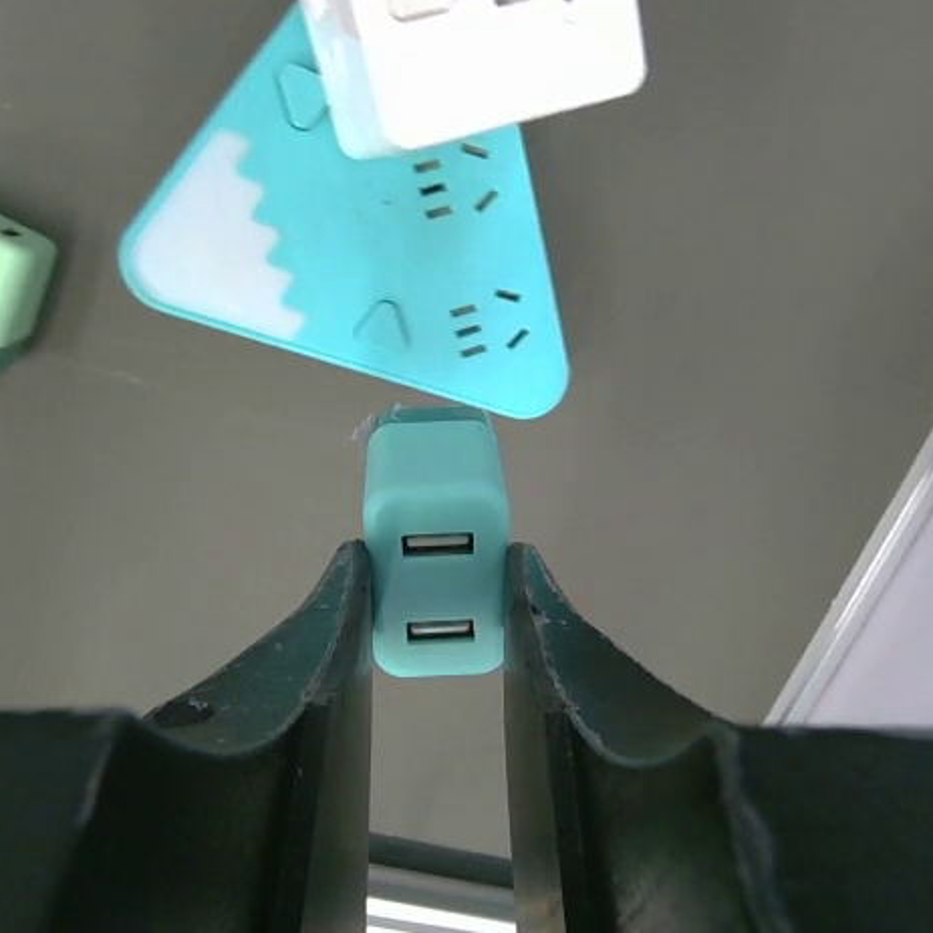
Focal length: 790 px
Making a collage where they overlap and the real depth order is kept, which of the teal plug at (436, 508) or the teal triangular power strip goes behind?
the teal triangular power strip
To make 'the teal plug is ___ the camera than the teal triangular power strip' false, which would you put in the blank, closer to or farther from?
farther from
